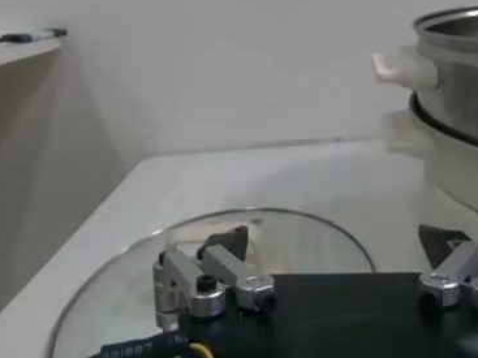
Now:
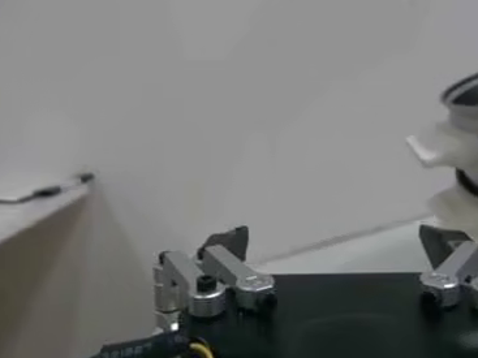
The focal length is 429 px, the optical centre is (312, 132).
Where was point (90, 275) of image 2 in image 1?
[54, 128]
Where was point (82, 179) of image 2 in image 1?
[55, 33]
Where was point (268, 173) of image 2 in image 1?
[242, 66]
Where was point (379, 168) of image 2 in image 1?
[349, 84]
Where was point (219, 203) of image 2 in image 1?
[189, 85]
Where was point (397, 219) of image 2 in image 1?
[354, 135]
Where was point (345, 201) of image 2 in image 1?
[311, 108]
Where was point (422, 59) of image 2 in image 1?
out of view
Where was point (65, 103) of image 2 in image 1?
out of view
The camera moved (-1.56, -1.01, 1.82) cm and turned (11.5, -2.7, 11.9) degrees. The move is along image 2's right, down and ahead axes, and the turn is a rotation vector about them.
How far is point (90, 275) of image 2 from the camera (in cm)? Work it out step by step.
In image 1: (54, 128)
Lens distortion: small
Without the rotation = (54, 128) rotated by (-11.5, 2.7, -11.9) degrees = (87, 265)
Shift in y = 265 - 275 = -10 px
Pixels from centre = 265 - 132 = 133 px
Depth = (focal length * move down - pixels from centre * move ahead) / shift = (429 * (-1.01) - 133 * 1.82) / (-10) = (-433.29 - 242.06) / (-10) = -675.35 / (-10) = 67.5 cm
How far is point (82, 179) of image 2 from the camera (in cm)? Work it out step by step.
In image 1: (55, 33)
Lens distortion: small
Without the rotation = (55, 33) rotated by (-11.5, 2.7, -11.9) degrees = (79, 172)
Shift in y = 172 - 179 = -7 px, too small to triangulate
Estimated depth: about 64.3 cm
